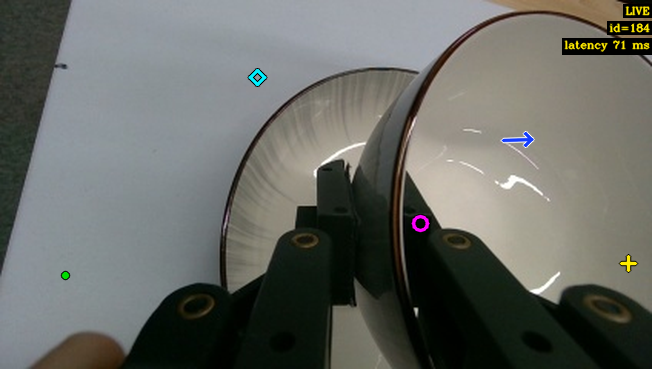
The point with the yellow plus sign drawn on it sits 13.3 cm from the camera.
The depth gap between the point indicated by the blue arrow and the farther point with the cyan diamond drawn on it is 3.2 cm.
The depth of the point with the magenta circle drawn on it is 7.8 cm.
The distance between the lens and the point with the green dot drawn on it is 12.3 cm.
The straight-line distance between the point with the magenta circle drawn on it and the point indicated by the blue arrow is 10.1 cm.
